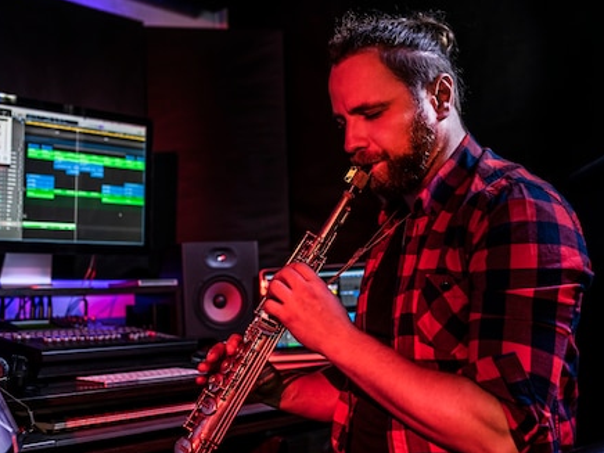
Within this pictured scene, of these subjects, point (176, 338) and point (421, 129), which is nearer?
point (421, 129)

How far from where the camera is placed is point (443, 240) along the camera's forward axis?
4.81 ft

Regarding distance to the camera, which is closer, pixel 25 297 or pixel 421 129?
pixel 421 129

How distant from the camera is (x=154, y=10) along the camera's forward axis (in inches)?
122

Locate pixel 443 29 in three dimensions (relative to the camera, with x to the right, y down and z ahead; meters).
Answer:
(0.33, -0.46, 1.74)

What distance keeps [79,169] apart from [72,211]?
0.14 metres

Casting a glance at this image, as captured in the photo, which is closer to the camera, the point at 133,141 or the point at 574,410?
the point at 574,410

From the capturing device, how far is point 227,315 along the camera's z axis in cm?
245

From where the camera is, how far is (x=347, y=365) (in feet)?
4.30

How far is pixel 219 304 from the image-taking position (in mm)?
2453

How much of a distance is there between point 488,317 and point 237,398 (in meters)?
0.59

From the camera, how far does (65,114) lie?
227cm

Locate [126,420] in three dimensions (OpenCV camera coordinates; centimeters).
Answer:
(-39, 43, 162)

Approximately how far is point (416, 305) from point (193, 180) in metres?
1.64

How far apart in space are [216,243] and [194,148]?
2.04ft

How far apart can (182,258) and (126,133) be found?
1.51 ft

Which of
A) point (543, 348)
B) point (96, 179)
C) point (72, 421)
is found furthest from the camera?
point (96, 179)

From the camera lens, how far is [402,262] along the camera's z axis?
1.55 metres

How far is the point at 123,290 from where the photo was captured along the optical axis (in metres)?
2.26

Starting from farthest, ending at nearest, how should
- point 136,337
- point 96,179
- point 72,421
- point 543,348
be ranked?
point 96,179 → point 136,337 → point 72,421 → point 543,348

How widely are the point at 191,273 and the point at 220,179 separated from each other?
2.11 ft

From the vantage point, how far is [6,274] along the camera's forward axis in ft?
7.25

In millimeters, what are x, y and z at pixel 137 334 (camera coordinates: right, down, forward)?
(-455, 299, 2021)
